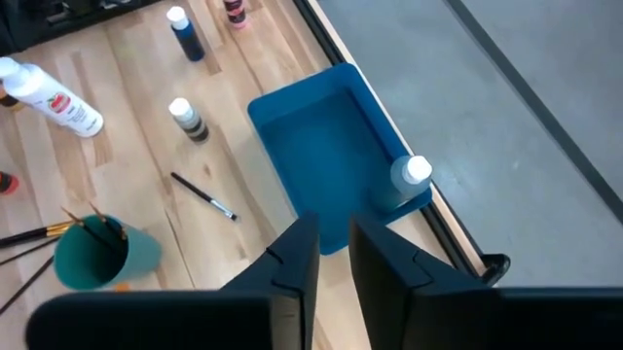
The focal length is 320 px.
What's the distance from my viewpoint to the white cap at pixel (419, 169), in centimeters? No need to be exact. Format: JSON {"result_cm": 35}
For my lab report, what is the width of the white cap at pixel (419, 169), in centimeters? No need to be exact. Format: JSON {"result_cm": 3}
